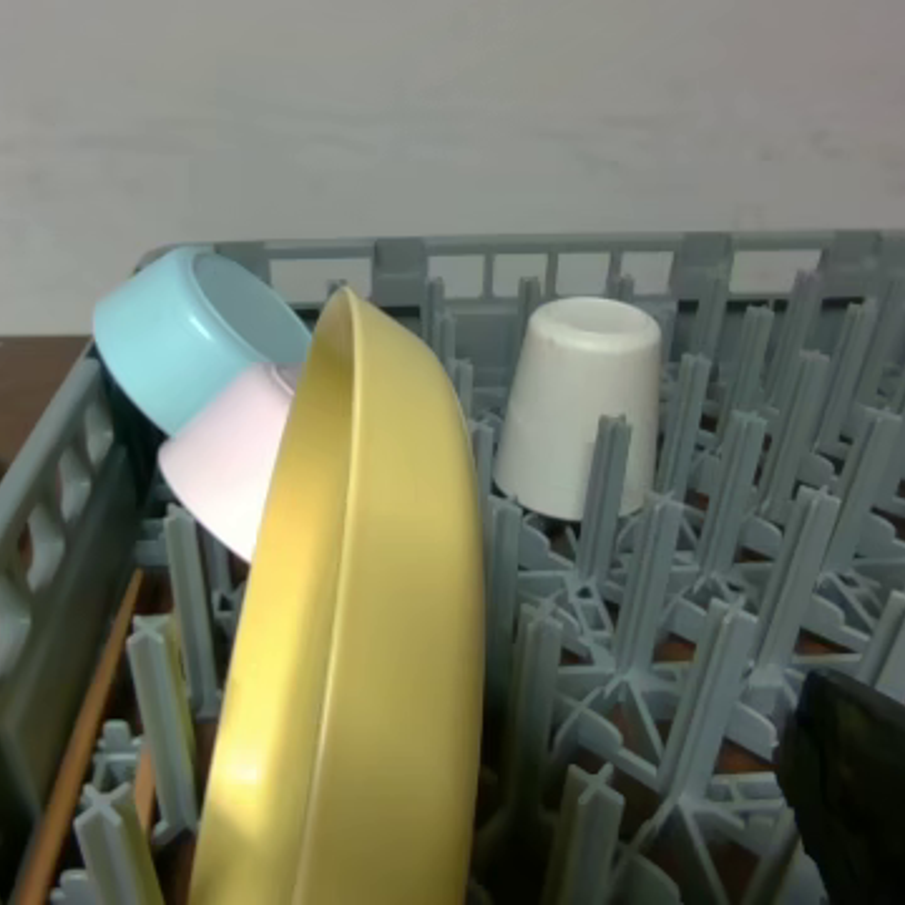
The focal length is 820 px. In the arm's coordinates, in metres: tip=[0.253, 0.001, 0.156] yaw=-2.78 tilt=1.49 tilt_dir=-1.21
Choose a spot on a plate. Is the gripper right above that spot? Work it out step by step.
Plate: at (355, 627)
Spot straight below the gripper: (368, 747)
Offset right in the image ≈ 0.000 m
Offset up in the image ≈ -0.001 m
Image right, in the arm's axes = (cos(yaw), sin(yaw)) = (cos(-2.78), sin(-2.78)) = (-0.935, -0.354)
Image up, in the arm's axes = (-sin(yaw), cos(yaw)) = (0.354, -0.935)
Move = offset right * image right + offset up * image up = 0.000 * (-0.935, -0.354) + (-0.001) * (0.354, -0.935) = (0.000, 0.001) m
New position = tip + move = (0.253, 0.001) + (0.000, 0.001) = (0.253, 0.002) m
Length of the move = sqrt(0.000^2 + 0.001^2) = 0.001 m
Lined up (within 0.02 m)? 0.001 < 0.02, so yes
